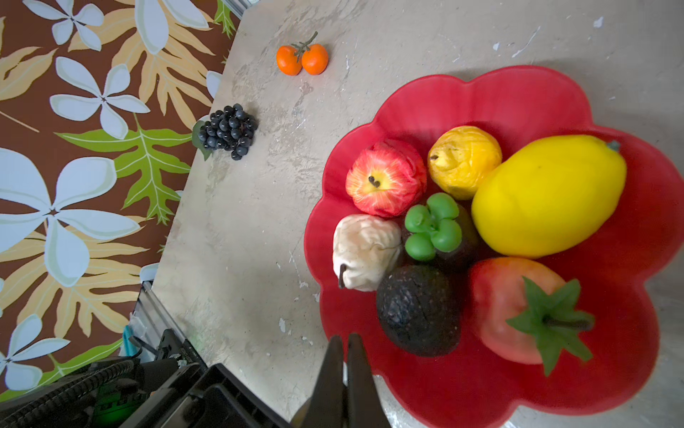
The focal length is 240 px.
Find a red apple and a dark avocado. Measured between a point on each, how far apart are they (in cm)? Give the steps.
Red apple: at (388, 173), depth ≈ 19.6 cm
Dark avocado: at (419, 305), depth ≈ 15.2 cm
Gap in the image plane ≈ 8.6 cm
Depth gap = 19.6 - 15.2 = 4.4 cm
Straight-line distance = √(gap in the image plane² + depth gap²) = √(8.6² + 4.4²) = 9.7 cm
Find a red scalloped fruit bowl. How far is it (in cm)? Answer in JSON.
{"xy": [466, 388], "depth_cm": 16.7}
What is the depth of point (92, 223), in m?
0.514
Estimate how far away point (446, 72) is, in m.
0.264
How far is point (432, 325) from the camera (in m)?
0.151
